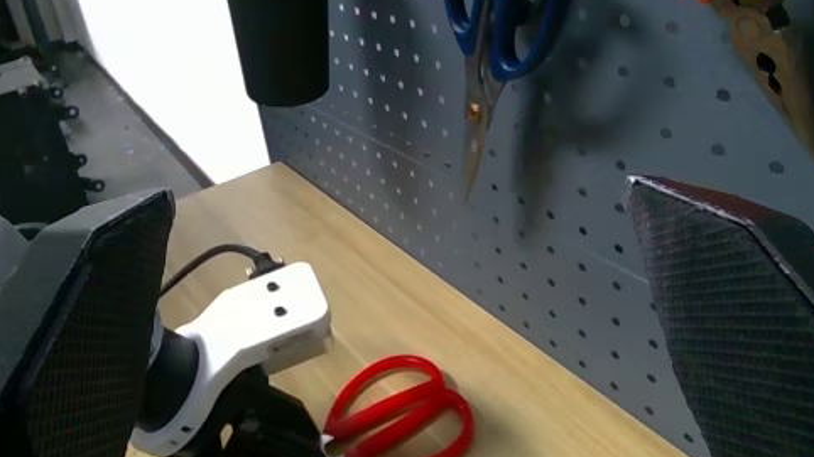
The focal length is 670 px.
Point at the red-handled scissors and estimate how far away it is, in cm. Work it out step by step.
Position in the image: (407, 410)
Edges: (328, 417), (473, 417)
Span in pixels = 473 - 328 = 145 px
Physical span ≈ 9.3 cm
Distance from the camera = focal length * physical span / span in pixels = 670 * 9.3 / 145 = 43.0 cm
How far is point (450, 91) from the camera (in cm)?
43.4
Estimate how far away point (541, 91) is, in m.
0.351
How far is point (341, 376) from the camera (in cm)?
46.6
